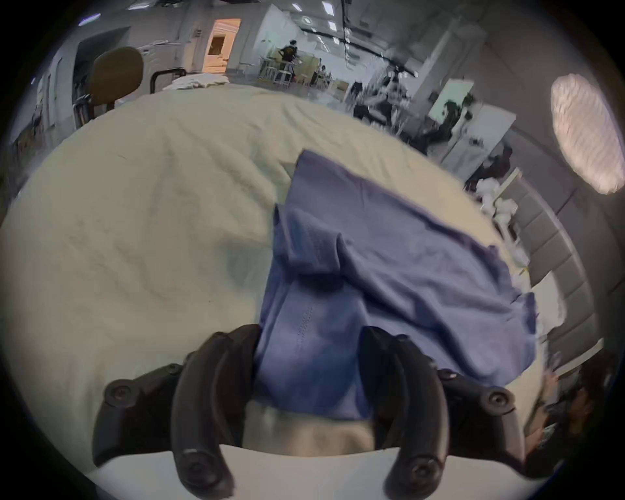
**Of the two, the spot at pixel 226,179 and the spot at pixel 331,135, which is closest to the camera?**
spot at pixel 226,179

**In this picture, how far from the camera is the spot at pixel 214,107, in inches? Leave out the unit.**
12.0

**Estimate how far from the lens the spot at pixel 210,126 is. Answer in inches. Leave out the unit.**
9.3

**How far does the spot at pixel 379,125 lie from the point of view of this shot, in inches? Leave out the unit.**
111.0

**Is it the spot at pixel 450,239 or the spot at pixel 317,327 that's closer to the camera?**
spot at pixel 317,327

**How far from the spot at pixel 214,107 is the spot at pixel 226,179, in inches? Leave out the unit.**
12.8

